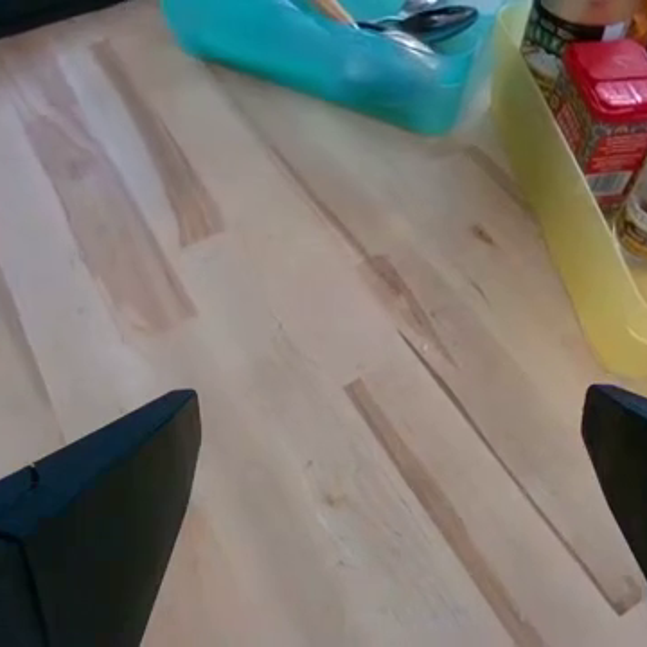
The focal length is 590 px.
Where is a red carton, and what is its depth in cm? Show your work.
Pixel: (615, 106)
Edges: (583, 44), (643, 163)
Size in pixels = sqrt((643 - 583)**2 + (163 - 44)**2) = 133 px
Physical size ~ 7.4 cm
Distance = focal length * physical size / size in pixels = 590 * 7.4 / 133 = 32.8 cm
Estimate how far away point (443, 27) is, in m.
0.447
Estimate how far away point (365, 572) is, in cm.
25.7
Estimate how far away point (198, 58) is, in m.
0.457
